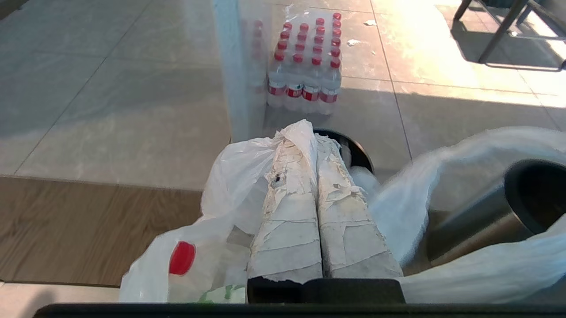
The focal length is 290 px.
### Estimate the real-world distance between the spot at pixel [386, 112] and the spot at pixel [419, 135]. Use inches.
I get 6.1 inches.

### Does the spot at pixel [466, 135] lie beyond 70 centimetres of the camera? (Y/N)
Y

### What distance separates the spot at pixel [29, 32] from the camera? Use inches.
About 52.1 inches.

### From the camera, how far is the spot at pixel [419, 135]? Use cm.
Its depth is about 105.4 centimetres.

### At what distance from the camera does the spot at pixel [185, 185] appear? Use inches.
Approximately 34.1 inches.

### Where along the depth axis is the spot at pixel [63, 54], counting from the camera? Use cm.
About 123.4 centimetres.

